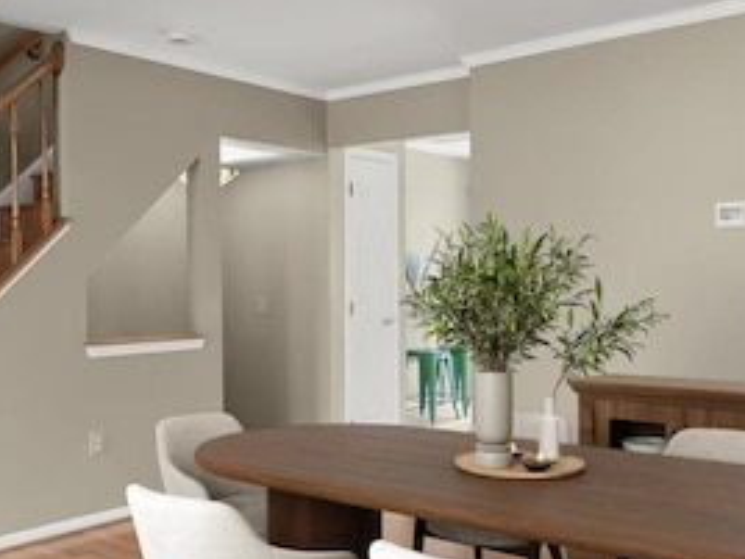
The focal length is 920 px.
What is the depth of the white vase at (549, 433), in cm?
259.0
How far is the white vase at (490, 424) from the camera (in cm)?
256.6
